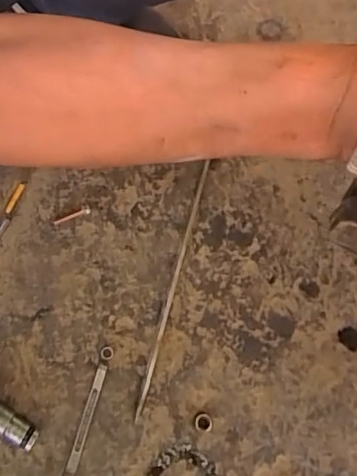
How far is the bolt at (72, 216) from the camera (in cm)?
55.3
